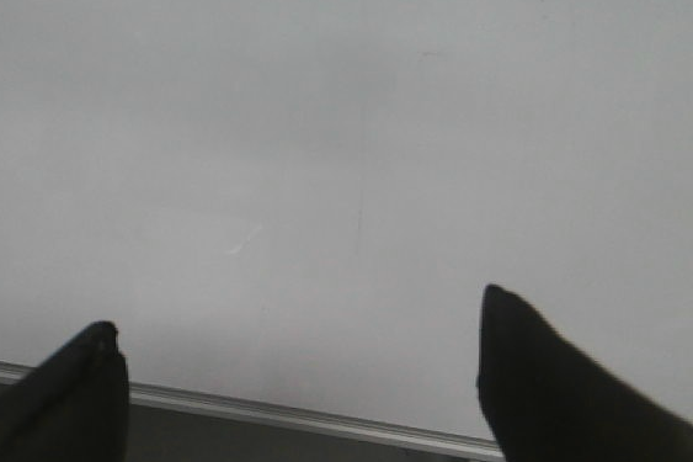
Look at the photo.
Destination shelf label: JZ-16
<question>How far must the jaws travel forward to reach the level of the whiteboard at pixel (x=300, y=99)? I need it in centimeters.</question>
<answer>21 centimetres.</answer>
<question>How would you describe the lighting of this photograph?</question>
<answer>Dim and rather flat</answer>
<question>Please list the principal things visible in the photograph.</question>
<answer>Pale flat panel, metallic strip, two dark gripper fingers</answer>
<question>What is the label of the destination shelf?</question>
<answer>JZ-16</answer>
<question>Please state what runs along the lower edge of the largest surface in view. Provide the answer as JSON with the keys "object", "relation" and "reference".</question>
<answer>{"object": "metallic strip", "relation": "next to", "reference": "pale flat panel"}</answer>
